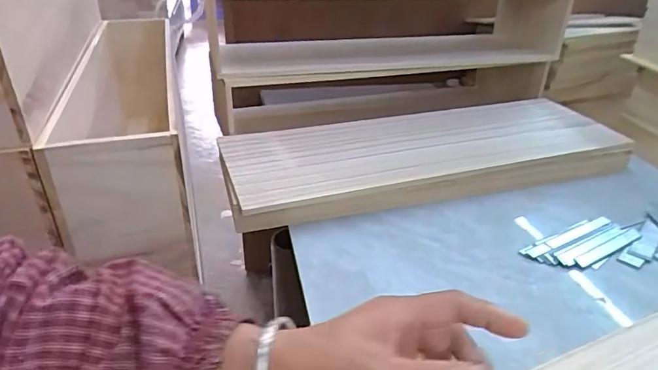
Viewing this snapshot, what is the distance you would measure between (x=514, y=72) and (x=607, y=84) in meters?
0.23

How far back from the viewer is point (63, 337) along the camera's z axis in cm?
26.6

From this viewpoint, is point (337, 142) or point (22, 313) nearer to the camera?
point (22, 313)

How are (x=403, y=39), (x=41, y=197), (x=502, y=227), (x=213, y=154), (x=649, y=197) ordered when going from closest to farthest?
1. (x=41, y=197)
2. (x=502, y=227)
3. (x=649, y=197)
4. (x=403, y=39)
5. (x=213, y=154)

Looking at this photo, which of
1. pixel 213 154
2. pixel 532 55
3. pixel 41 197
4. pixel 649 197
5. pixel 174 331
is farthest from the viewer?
pixel 213 154

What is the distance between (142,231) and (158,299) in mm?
213

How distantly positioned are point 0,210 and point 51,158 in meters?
0.07

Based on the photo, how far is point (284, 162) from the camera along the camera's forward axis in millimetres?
613

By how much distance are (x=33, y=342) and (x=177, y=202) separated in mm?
209

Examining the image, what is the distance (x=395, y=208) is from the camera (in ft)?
2.02

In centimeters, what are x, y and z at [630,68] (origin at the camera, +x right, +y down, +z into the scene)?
(65.1, -25.2, 99.5)

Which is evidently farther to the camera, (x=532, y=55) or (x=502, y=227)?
(x=532, y=55)

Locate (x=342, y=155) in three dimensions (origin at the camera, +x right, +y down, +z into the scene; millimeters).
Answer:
(18, -41, 636)

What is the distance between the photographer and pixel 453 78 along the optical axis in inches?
46.32

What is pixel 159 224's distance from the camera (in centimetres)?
45.7

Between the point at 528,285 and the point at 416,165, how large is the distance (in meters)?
0.21

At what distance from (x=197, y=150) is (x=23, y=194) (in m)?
2.03

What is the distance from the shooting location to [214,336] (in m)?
0.26

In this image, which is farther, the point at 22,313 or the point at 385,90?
the point at 385,90

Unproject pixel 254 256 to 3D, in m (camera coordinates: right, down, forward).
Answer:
(-0.161, 0.154, 0.990)

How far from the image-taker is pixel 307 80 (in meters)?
0.73

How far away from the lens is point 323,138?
670 mm

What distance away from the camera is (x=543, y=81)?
2.870 ft
